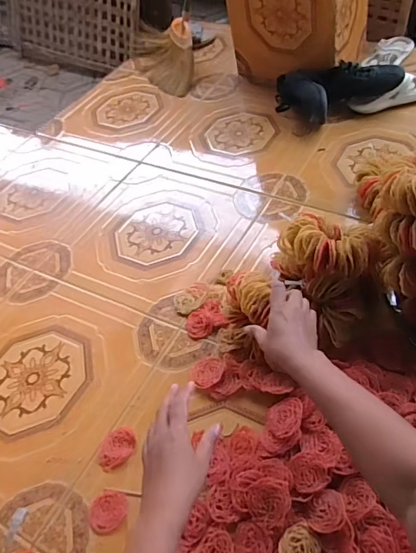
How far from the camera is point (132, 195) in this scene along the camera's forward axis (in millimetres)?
1179

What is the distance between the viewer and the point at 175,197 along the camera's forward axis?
114.7 centimetres

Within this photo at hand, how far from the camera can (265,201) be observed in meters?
1.065

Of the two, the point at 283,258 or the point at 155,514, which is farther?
the point at 283,258

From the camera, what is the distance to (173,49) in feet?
5.264

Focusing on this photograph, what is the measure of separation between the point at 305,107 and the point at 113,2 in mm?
974

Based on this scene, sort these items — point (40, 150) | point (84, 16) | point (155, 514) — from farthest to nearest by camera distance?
point (84, 16) > point (40, 150) > point (155, 514)

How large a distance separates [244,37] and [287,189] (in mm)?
578

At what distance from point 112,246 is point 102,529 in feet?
1.892

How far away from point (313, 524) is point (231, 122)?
3.417 feet

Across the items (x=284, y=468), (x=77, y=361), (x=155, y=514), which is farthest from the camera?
(x=77, y=361)

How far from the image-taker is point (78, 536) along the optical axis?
713 millimetres

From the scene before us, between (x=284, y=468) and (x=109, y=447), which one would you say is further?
(x=109, y=447)

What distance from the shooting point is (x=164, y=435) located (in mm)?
528

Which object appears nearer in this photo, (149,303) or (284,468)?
(284,468)

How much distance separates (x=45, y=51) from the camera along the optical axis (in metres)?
1.957

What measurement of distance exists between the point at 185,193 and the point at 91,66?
1.011m

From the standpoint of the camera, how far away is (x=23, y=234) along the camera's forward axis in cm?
117.9

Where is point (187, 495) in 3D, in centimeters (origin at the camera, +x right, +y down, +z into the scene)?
(-1.6, 22.1, 47.3)

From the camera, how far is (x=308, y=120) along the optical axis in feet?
3.799

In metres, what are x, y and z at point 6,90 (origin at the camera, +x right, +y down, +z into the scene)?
(-0.762, -0.732, 1.906)

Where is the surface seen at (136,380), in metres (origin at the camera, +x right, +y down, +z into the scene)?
(-0.119, 0.184, 0.847)

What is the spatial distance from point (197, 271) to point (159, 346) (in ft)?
0.614
